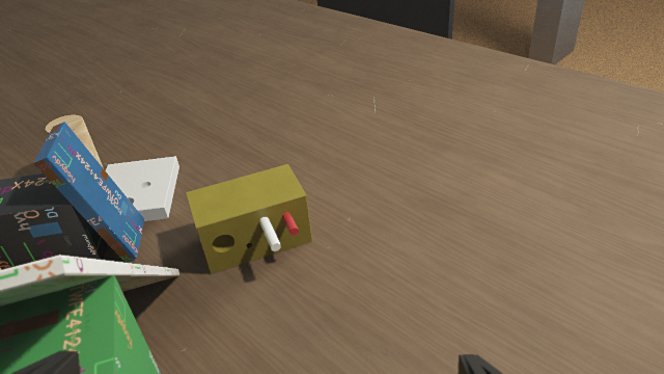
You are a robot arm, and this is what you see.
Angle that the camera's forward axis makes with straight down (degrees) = 53
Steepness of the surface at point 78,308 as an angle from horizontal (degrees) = 0
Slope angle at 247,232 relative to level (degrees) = 90
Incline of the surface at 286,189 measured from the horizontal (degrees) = 0
